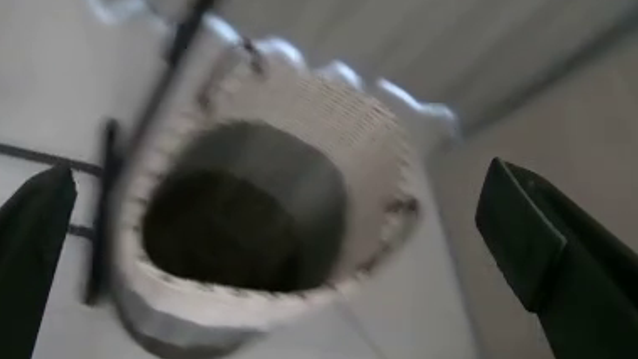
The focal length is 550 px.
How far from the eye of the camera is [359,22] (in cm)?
145.9

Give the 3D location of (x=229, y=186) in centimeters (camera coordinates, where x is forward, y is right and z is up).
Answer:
(106.0, -17.8, -1.4)

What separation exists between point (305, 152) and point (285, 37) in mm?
599

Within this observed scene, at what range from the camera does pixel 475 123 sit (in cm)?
173.7

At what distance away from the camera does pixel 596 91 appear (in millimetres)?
1337

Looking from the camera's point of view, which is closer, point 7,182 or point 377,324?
point 7,182

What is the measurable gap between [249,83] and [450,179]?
3.022 feet

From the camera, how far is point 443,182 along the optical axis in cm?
160.4

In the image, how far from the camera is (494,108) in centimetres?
183.9

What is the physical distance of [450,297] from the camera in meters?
1.442

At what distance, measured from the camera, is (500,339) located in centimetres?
136.7

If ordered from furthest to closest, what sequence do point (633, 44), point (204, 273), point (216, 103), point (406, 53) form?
point (406, 53), point (633, 44), point (204, 273), point (216, 103)

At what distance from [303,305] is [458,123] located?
1344mm

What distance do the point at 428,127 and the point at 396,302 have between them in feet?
2.132

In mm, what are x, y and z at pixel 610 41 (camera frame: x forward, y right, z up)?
(1559, 756, 363)

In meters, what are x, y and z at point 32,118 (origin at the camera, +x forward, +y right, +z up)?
(1.025, -0.577, 0.124)

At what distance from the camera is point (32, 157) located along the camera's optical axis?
0.984 metres

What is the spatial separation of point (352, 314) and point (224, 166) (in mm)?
468

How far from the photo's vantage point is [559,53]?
1.646 m

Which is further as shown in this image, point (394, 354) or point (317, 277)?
point (394, 354)

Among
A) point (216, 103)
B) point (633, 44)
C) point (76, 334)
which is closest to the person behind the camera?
point (216, 103)

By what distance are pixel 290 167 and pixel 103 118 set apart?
1.410 feet

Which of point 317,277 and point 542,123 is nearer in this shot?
point 317,277
